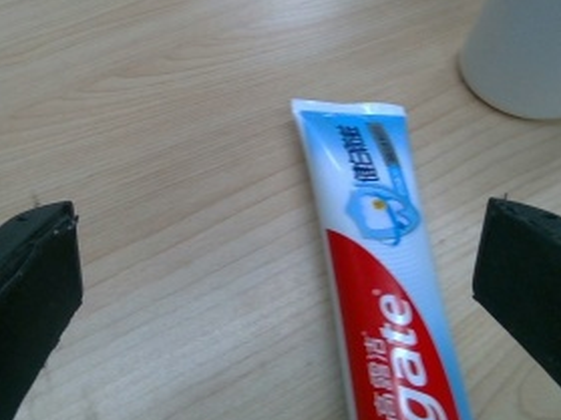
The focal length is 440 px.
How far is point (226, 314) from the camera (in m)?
0.181
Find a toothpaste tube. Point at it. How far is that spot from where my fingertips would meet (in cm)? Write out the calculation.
Where the fingertips would meet: pixel (268, 222), depth ≈ 11.4 cm
Toothpaste tube: pixel (407, 398), depth ≈ 13.3 cm
Ahead = object depth - fingertip depth = 13.3 - 11.4 = 1.9 cm
Right of the fingertips ≈ 4.4 cm
Down from the fingertips ≈ 5.5 cm
Distance = √(ahead² + right² + down²) = √(1.9² + 4.4² + 5.5²) = 7.3 cm
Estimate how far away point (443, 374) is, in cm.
13.8
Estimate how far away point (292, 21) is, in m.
0.269
